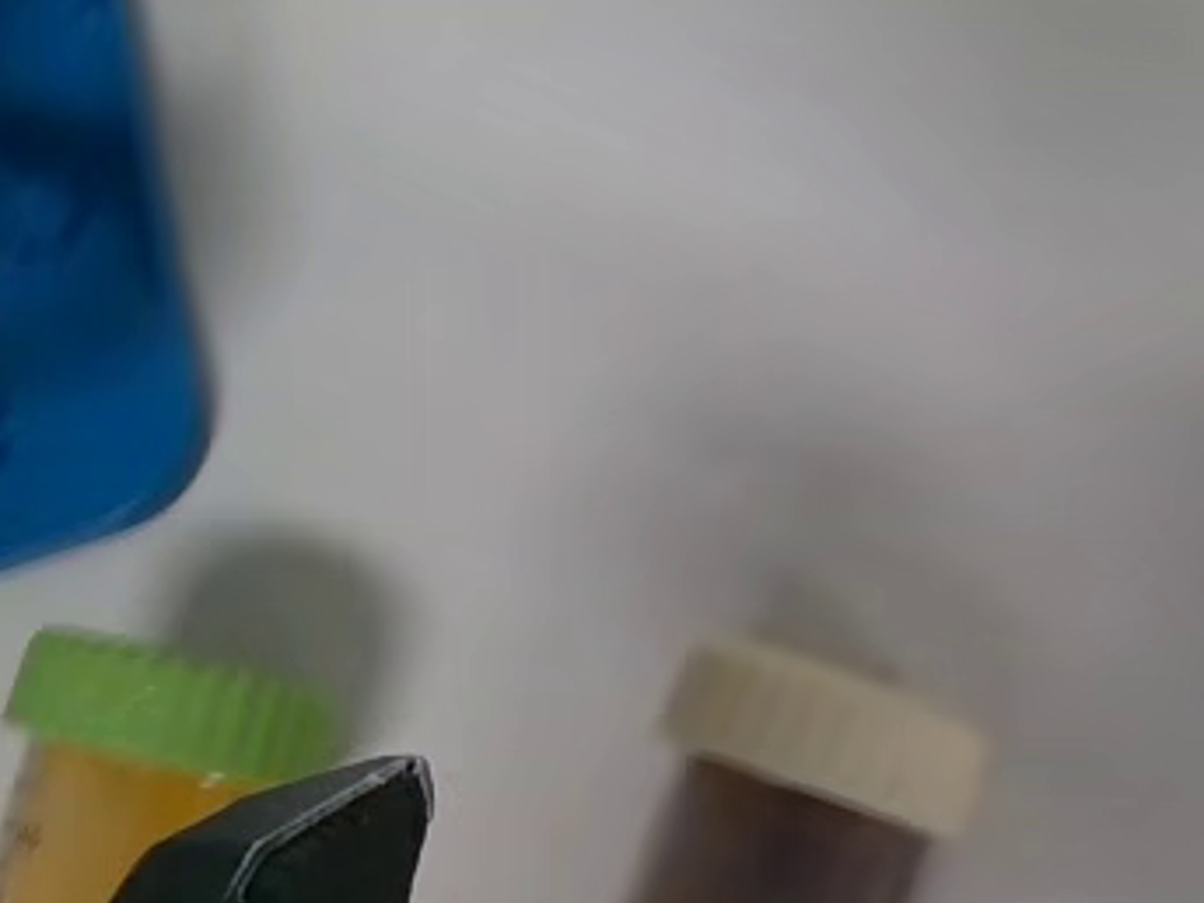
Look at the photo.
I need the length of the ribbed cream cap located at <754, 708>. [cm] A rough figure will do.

close to 3 centimetres

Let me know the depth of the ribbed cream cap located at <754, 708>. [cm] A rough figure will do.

Maybe 14 centimetres.

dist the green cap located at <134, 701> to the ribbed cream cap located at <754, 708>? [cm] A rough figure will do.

Approximately 7 centimetres.

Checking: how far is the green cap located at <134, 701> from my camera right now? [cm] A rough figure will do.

Its depth is about 15 centimetres.

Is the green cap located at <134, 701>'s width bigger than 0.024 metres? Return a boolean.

false

